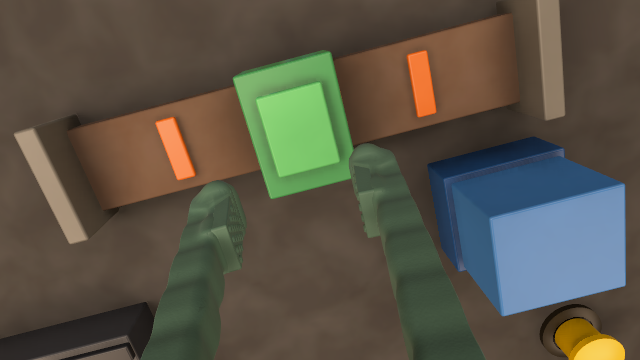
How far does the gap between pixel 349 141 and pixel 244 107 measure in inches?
2.91

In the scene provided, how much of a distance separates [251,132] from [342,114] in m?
0.062

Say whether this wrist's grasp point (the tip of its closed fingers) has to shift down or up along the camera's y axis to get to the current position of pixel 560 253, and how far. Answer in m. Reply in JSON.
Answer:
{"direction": "down", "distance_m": 0.045}

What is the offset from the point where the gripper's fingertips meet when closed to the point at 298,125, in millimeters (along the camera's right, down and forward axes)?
(-4, -41, 95)

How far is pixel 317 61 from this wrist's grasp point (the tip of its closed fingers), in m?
0.121

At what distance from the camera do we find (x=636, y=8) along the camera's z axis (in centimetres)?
34.0

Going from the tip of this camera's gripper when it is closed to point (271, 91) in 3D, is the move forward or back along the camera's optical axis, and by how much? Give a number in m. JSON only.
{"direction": "forward", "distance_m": 0.094}

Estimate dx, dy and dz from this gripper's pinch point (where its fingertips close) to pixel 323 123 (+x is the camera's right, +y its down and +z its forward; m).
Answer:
(0.012, -0.042, 0.096)

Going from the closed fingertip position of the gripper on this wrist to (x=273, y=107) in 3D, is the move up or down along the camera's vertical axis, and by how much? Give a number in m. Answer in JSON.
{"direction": "up", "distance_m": 0.052}

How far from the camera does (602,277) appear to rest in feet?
0.934

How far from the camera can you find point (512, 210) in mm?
266

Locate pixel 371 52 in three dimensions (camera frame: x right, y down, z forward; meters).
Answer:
(0.039, -0.097, 0.314)

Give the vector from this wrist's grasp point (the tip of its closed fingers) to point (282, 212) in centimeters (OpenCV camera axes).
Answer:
(-2.5, 2.5, 20.6)

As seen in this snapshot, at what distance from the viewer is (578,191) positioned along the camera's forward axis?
0.880ft

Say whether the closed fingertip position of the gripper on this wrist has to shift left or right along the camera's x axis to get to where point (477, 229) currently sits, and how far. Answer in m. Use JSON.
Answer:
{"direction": "right", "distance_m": 0.123}

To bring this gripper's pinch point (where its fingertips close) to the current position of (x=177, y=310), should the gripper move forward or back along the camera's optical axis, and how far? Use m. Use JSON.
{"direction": "back", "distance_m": 0.072}

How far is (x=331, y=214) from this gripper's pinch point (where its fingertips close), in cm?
21.2

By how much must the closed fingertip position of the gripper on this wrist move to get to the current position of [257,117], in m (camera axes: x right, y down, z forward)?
(-0.032, -0.046, 0.099)

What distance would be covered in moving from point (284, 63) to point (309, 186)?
0.085 metres

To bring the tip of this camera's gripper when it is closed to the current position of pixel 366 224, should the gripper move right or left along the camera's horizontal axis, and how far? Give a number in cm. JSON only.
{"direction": "right", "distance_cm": 2.6}
